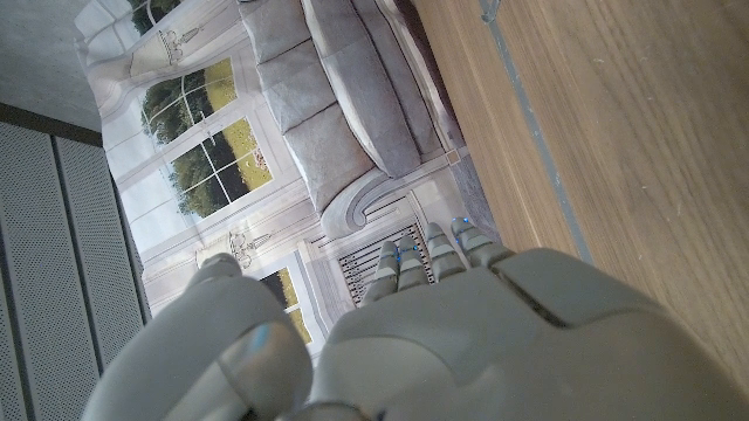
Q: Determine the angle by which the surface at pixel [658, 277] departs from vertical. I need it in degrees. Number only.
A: 90
